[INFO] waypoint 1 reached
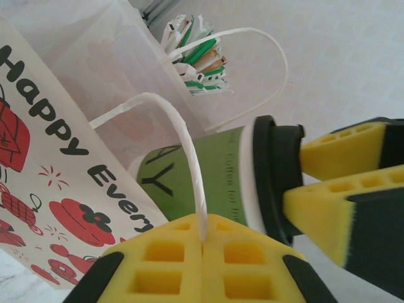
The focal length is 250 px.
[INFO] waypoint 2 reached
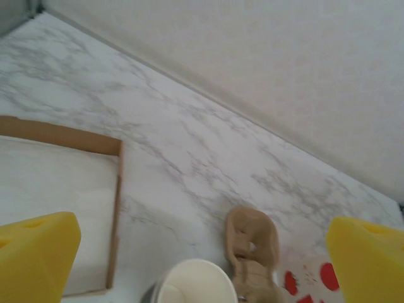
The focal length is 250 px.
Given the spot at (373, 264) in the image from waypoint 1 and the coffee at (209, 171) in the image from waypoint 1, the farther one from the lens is the coffee at (209, 171) in the image from waypoint 1.
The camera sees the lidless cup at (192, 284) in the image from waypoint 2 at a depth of 0.31 m.
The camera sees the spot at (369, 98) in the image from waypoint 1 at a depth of 0.50 m.
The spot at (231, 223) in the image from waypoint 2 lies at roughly 0.41 m from the camera.
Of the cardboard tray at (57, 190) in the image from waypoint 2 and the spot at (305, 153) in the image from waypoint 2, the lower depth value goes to the cardboard tray at (57, 190) in the image from waypoint 2.
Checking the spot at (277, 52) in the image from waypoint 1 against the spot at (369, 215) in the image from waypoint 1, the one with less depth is the spot at (369, 215) in the image from waypoint 1.
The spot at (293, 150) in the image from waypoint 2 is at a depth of 0.68 m.
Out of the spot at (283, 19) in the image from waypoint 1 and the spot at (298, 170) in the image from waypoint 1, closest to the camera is the spot at (298, 170) in the image from waypoint 1.
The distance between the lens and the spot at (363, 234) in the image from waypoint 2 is 0.07 m.
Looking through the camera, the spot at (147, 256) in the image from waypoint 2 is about 0.37 m away.
